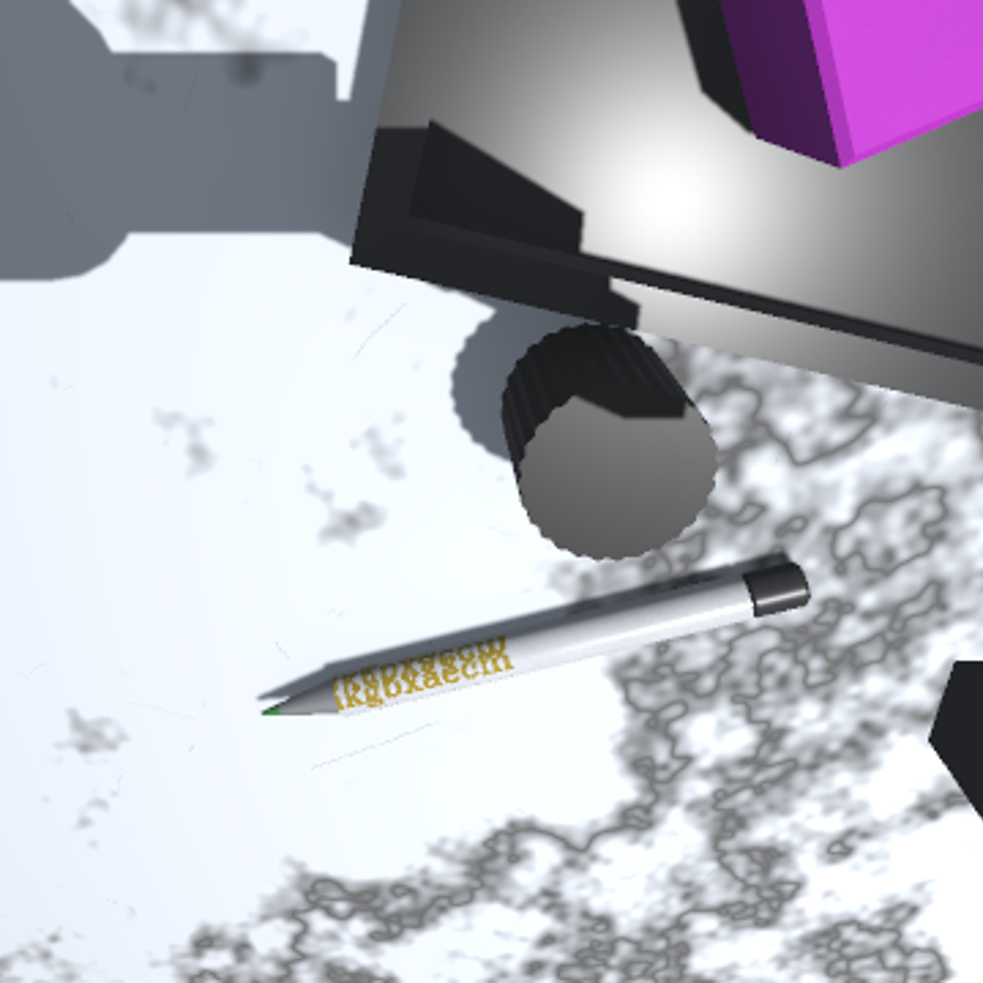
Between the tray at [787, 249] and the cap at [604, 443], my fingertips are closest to the cap.
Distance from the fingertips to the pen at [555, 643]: 104 mm.
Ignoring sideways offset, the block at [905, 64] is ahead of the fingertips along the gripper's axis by 53 mm.
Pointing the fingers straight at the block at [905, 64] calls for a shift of 59 mm to the right and 56 mm up.
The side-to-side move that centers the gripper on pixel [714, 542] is 59 mm to the right.
